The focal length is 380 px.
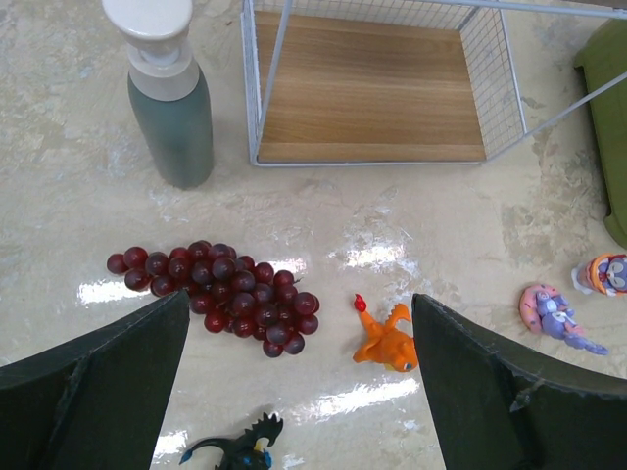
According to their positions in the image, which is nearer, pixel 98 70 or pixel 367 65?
pixel 98 70

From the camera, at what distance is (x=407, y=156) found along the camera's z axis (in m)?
0.456

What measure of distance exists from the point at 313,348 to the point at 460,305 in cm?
18.5

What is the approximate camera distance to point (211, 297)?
337mm

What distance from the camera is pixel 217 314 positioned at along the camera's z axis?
33.5 centimetres

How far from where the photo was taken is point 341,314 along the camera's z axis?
41.3 centimetres

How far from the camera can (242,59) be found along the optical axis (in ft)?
1.466

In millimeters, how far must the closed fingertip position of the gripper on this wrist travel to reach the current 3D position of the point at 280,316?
205

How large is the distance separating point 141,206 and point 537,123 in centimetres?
53.0

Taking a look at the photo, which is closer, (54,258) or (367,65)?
(54,258)

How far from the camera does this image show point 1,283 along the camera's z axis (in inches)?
13.49

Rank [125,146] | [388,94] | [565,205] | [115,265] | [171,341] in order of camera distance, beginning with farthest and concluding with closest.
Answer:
[565,205] → [388,94] → [125,146] → [115,265] → [171,341]

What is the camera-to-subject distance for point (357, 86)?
45.4cm

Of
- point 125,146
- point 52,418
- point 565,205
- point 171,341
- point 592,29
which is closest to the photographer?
point 52,418

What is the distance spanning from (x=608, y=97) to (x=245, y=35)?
0.491 m

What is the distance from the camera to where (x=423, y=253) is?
45.3 cm

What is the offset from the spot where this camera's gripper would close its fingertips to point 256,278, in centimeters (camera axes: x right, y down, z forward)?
(-5.3, 1.4, 21.7)

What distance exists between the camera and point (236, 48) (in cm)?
44.8

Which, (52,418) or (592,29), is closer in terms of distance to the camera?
(52,418)

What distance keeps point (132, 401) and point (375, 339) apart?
1.045ft

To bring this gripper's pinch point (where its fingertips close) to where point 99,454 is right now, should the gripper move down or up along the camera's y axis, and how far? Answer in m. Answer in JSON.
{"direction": "down", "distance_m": 0.025}

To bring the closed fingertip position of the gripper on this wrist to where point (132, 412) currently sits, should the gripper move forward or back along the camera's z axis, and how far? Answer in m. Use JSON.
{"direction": "back", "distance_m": 0.047}

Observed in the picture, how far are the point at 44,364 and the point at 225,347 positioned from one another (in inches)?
12.35

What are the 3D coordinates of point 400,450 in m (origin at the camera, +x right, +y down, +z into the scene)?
(0.085, 0.225, 0.399)

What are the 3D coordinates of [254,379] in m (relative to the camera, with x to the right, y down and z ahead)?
(-0.065, 0.141, 0.379)

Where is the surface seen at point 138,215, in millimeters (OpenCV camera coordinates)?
(-183, -22, 383)

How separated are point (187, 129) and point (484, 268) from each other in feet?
1.221
